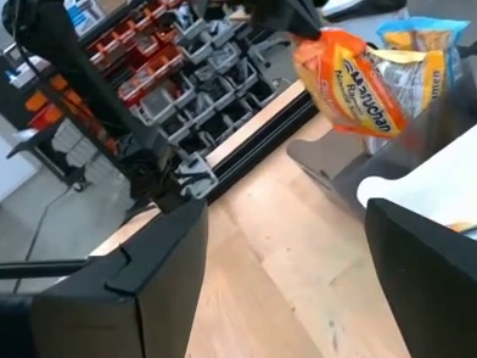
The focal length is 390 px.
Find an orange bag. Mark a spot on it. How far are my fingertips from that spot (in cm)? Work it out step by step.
Where the fingertips would meet: pixel (286, 213), depth ≈ 10.9 cm
Orange bag: pixel (334, 59), depth ≈ 38.9 cm
Ahead = object depth - fingertip depth = 38.9 - 10.9 = 28.0 cm
Right of the fingertips ≈ 7.5 cm
Down from the fingertips ≈ -10.4 cm
Distance = √(ahead² + right² + down²) = √(28.0² + 7.5² + (-10.4)²) = 30.8 cm
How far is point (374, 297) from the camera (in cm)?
35.6
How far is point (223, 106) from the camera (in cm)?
225.7
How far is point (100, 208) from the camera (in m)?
3.43
